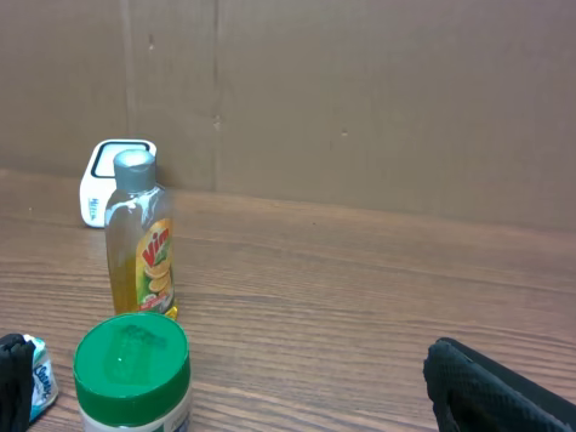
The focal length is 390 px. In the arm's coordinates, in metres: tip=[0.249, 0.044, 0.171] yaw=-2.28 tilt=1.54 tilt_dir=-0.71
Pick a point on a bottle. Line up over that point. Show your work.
Bottle: at (138, 209)
Going straight down, the gripper lands: below the picture
Error right in the picture ~ -0.076 m
Error up in the picture ~ 0.199 m
Picture right, in the arm's axes = (cos(yaw), sin(yaw)) = (cos(-2.28), sin(-2.28)) = (-0.651, -0.759)
Picture up, in the arm's axes = (-sin(yaw), cos(yaw)) = (0.759, -0.651)
Move = error right * picture right + error up * picture up = -0.076 * (-0.651, -0.759) + 0.199 * (0.759, -0.651) = (0.201, -0.072) m
New position = tip + move = (0.249, 0.044) + (0.201, -0.072) = (0.450, -0.028) m
Distance to move = sqrt(0.201**2 + (-0.072)**2) = 0.214 m
Lined up before moving (within 0.02 m)? 0.214 >= 0.02, so no
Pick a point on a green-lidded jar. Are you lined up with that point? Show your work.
Green-lidded jar: at (130, 364)
Going straight down, the gripper lands: below the picture
Error right in the picture ~ -0.057 m
Error up in the picture ~ 0.087 m
Picture right, in the arm's axes = (cos(yaw), sin(yaw)) = (cos(-2.28), sin(-2.28)) = (-0.651, -0.759)
Picture up, in the arm's axes = (-sin(yaw), cos(yaw)) = (0.759, -0.651)
Move = error right * picture right + error up * picture up = -0.057 * (-0.651, -0.759) + 0.087 * (0.759, -0.651) = (0.103, -0.013) m
New position = tip + move = (0.249, 0.044) + (0.103, -0.013) = (0.352, 0.031) m
Distance to move = sqrt(0.103**2 + (-0.013)**2) = 0.104 m
Lined up (within 0.02 m)? 0.104 >= 0.02, so no
